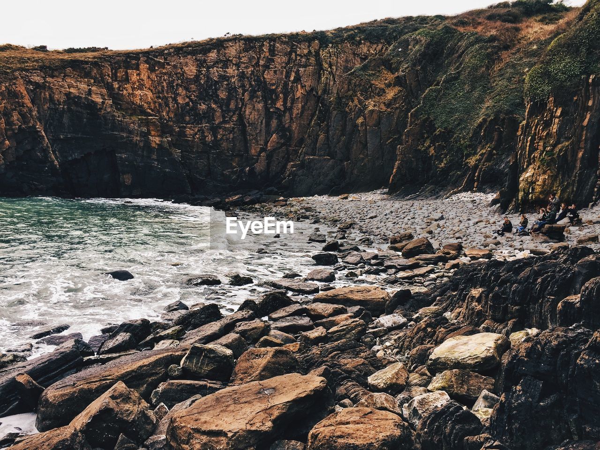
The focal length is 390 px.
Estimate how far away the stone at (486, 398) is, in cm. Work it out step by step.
Edges: (486, 389), (474, 410)
Physical span ≈ 31.2 cm
Span in the image = √((486 − 474)² + (410 − 389)²) = 24 px
Distance from the camera = focal length × physical span ÷ span in the image = 390 × 31.2 ÷ 24 = 507.0 cm
